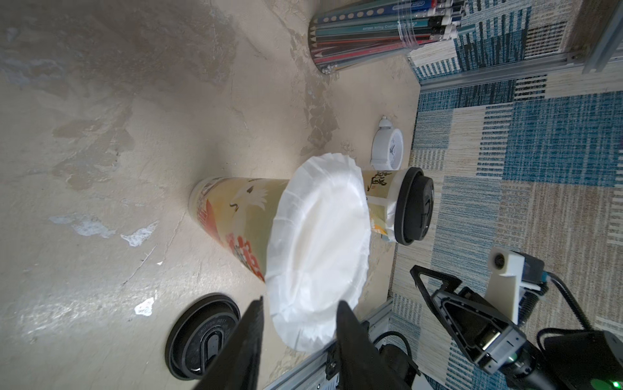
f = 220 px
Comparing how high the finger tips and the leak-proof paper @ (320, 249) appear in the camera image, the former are lower.
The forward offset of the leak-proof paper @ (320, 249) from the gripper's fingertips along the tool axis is 1.6 in.
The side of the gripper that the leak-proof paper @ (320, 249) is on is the right.
